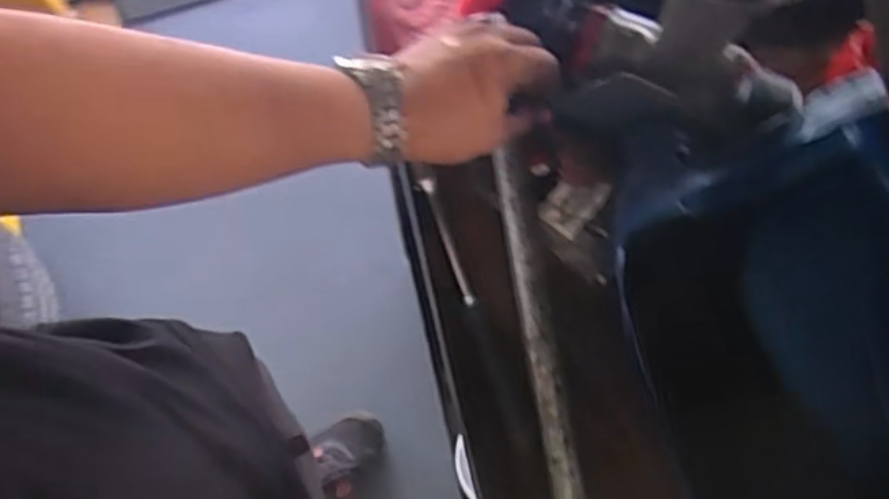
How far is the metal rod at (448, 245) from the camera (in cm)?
57.0
